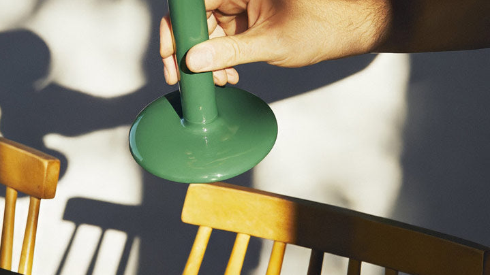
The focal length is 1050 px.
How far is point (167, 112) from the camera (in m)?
0.962
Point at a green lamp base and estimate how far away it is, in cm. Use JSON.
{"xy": [203, 140], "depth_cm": 91.8}
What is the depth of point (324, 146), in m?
1.993
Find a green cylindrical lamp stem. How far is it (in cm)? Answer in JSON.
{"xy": [185, 41], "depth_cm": 89.0}
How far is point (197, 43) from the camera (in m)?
0.886
